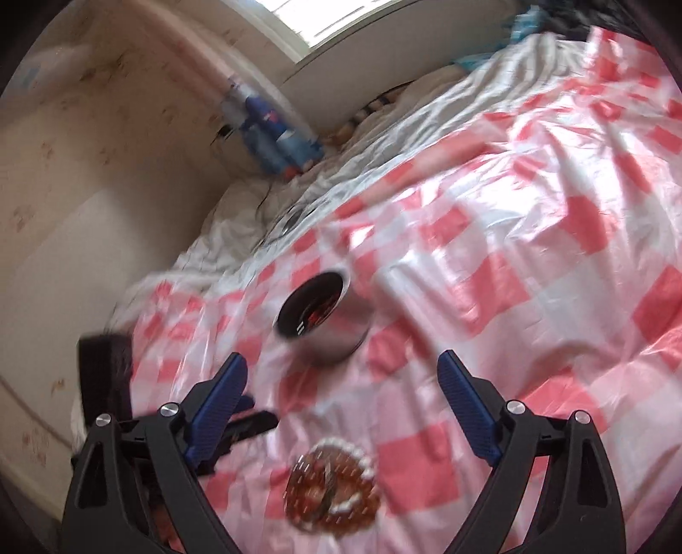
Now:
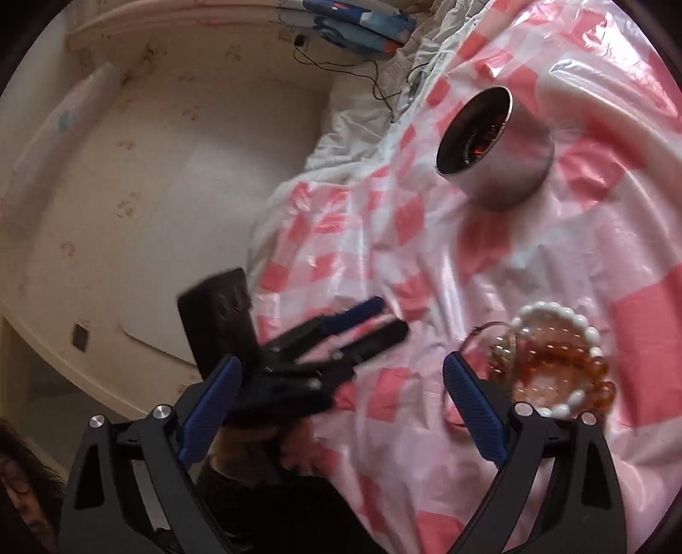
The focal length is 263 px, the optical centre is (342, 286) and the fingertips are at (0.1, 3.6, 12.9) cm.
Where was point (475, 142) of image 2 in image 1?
[313, 307]
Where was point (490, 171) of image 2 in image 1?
[313, 343]
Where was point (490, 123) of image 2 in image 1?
[329, 295]
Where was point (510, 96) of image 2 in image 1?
[344, 287]
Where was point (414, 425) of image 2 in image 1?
[242, 513]
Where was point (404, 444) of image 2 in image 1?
[236, 526]
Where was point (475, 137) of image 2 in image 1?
[313, 304]
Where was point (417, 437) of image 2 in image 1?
[244, 521]
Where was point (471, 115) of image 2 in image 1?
[315, 286]
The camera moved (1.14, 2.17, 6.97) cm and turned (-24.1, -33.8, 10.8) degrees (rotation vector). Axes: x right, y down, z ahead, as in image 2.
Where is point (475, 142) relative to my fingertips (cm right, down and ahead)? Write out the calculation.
In image 1: (313, 307)
Lens distortion: too large to triangulate
Depth ≈ 18.9 cm
Right of the camera ≈ 12.0 cm
Down from the camera ≈ -13.0 cm
Offset = (right, down, depth) − fingertips = (12.0, -13.0, 18.9) − (0.1, 3.6, 12.9) = (11.9, -16.6, 6.0) cm
Between the fingers? no
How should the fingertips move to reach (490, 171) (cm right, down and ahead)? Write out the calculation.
In image 1: (313, 343)
Lens distortion: too large to triangulate
Depth ≈ 14.3 cm
Right of the camera ≈ 9.9 cm
Down from the camera ≈ -7.6 cm
Offset = (right, down, depth) − fingertips = (9.9, -7.6, 14.3) − (0.1, 3.6, 12.9) = (9.8, -11.2, 1.4) cm
Between the fingers? no
